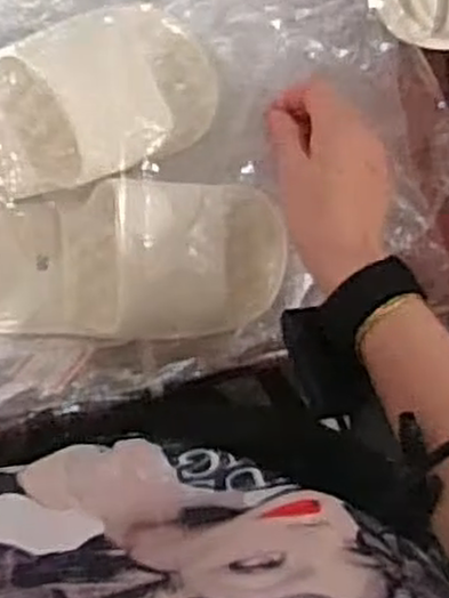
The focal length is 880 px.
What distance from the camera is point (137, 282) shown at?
1.704ft

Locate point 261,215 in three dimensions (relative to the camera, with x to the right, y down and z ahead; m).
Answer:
(0.024, -0.055, 0.576)

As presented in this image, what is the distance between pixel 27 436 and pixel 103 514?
0.478 feet

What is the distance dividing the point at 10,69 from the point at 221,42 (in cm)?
13.2

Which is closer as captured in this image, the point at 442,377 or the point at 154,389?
the point at 442,377

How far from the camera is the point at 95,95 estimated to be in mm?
512

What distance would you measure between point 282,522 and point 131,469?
13.0cm

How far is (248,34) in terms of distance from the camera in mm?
557

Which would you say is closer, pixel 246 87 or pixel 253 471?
pixel 253 471

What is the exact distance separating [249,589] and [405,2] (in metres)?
0.43

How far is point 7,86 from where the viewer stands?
0.55 meters

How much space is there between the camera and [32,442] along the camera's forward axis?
1.740ft

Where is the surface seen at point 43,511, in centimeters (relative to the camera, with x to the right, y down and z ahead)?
(-8.2, 9.7, 39.5)

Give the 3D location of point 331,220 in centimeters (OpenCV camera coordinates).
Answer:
(6.0, -4.4, 49.5)

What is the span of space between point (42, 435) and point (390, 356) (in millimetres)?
218

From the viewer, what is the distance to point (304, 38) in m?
0.56

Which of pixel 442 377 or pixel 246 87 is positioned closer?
pixel 442 377

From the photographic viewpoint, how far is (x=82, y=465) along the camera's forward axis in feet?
1.51

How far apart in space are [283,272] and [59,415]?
17.1 cm

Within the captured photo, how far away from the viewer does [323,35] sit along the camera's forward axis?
1.841ft

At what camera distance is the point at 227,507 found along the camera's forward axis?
0.40 meters
